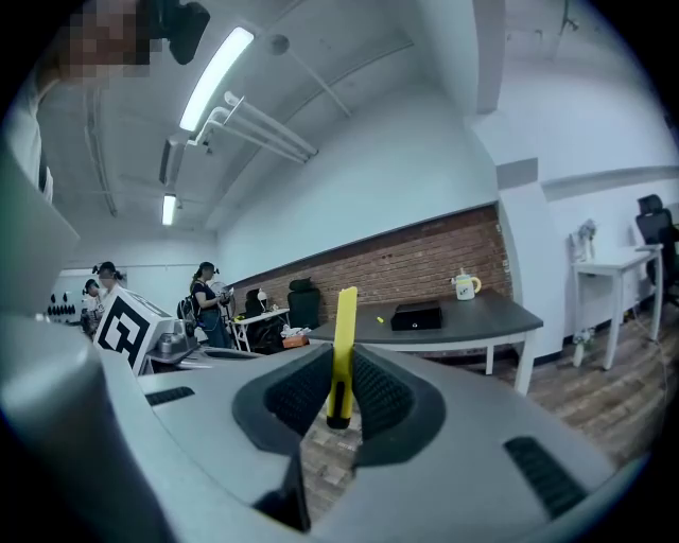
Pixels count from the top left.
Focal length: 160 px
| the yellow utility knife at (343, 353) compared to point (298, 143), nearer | The yellow utility knife at (343, 353). |
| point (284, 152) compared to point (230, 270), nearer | Point (284, 152). |
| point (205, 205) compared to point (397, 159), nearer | Point (397, 159). |
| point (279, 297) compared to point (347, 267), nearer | Point (347, 267). |
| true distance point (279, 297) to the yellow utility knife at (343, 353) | 264 cm. |
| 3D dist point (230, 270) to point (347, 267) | 313 cm. |
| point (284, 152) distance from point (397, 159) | 146 cm. |
